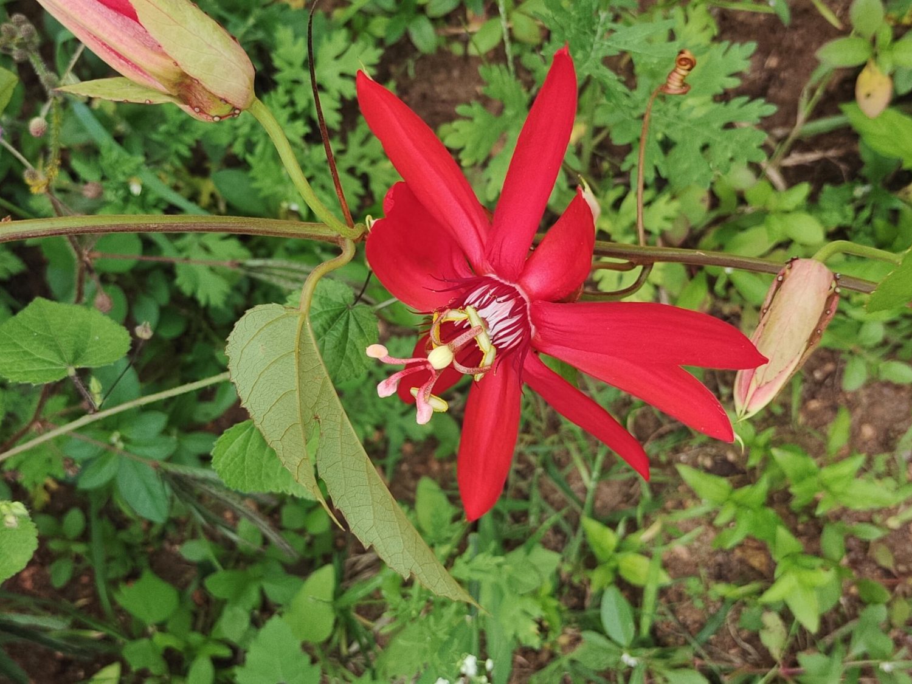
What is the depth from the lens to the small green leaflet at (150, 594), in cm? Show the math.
Edge pixels: (120, 585), (165, 620)
Actual size across the line of sight ~ 2.3 cm
Size in the image = sqrt((165 - 120)**2 + (620 - 585)**2) = 57 px
Focal length ~ 880 px
Depth = focal length * actual size / size in the image = 880 * 2.3 / 57 = 35.5 cm
